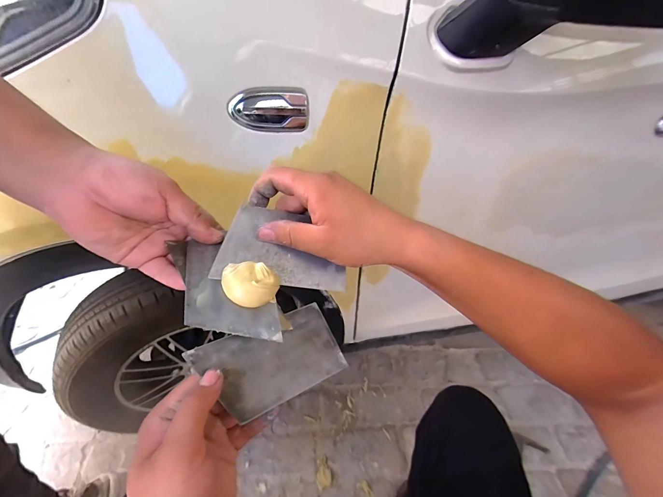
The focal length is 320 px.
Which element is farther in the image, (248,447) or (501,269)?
(248,447)

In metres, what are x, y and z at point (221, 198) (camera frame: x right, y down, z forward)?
(-0.168, -0.077, 0.483)

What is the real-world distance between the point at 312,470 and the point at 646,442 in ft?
2.812

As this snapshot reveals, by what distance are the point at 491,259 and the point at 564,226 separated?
1.001 metres

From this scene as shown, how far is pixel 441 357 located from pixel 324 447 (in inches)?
20.59

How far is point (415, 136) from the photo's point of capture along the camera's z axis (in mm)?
526

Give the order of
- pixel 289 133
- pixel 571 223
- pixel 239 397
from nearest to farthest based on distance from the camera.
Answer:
1. pixel 239 397
2. pixel 289 133
3. pixel 571 223

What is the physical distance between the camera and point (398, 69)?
0.472 metres

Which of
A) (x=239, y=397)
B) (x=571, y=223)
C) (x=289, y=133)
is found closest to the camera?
(x=239, y=397)

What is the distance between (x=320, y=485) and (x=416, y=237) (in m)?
0.875

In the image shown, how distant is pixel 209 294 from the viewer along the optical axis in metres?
0.267

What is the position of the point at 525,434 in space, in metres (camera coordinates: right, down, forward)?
(0.603, 0.577, 0.981)

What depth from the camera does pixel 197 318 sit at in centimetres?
24.8

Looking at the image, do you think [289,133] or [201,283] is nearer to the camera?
[201,283]

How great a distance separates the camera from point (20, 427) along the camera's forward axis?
0.920 m

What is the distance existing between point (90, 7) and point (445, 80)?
0.496m

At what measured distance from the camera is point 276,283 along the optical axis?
28.6cm

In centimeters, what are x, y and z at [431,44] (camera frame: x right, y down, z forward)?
(14.9, -30.5, 47.0)

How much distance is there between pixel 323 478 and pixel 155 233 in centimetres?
86.8

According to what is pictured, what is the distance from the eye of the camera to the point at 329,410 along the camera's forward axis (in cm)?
101.6

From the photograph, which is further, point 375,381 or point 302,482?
point 375,381

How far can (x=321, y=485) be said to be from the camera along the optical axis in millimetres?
853

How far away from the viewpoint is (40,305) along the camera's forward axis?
1.247 m
